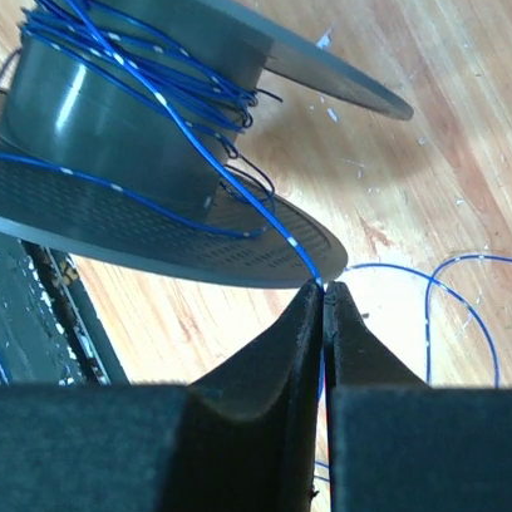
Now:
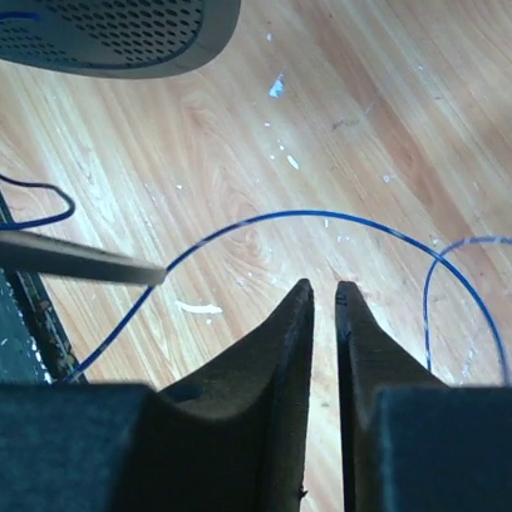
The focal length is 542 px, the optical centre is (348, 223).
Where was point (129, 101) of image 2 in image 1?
hidden
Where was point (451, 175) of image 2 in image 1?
[480, 145]
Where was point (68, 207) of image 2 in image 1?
hidden
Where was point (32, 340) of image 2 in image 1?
[28, 259]
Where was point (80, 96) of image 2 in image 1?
hidden
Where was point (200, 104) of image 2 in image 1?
hidden
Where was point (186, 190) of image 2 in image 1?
hidden
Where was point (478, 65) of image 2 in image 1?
out of view
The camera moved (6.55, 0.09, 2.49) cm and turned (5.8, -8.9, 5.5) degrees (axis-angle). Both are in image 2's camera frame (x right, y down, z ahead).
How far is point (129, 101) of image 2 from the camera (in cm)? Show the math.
In image 1: hidden, so can't triangulate
Estimated depth ≈ 33.7 cm
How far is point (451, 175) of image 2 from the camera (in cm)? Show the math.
In image 1: (480, 145)
Lens distortion: small
Without the rotation = (480, 145) rotated by (-5.8, 8.9, -5.5) degrees = (565, 181)
Shift in x = 565 - 451 = 114 px
Pixels from centre = 565 - 348 = 217 px
Depth = (focal length × move right - pixels from centre × move ahead) / shift = (542 × 6.55 - 217 × 2.49) / 114 = (3550.1 - 540.33) / 114 = 3009.77 / 114 = 26.4 cm
